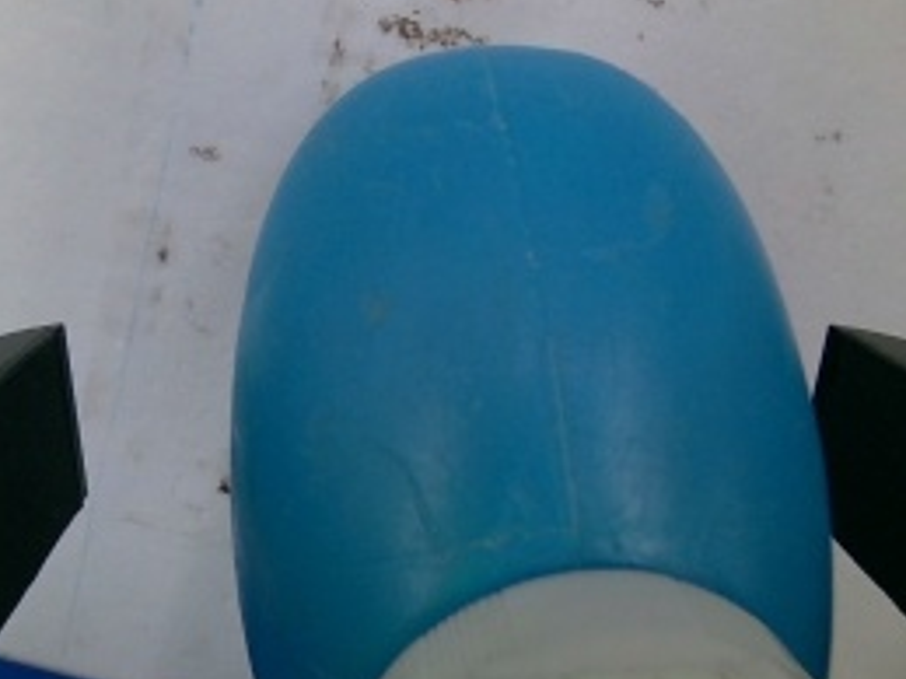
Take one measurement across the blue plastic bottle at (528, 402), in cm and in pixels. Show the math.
True size ≈ 4.3 cm
Endpoints: (236, 402), (806, 402)
Apparent size = 806 - 236 = 570 px
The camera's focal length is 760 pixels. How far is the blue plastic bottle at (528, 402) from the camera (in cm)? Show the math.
Distance = focal length × true size / apparent size = 760 × 4.3 / 570 = 5.7 cm
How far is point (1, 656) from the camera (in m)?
0.26
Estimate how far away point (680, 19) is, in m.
0.20
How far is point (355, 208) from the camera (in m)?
0.06
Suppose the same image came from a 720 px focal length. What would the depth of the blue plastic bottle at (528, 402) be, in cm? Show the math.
Distance = focal length × true size / apparent size = 720 × 4.3 / 570 = 5.4 cm
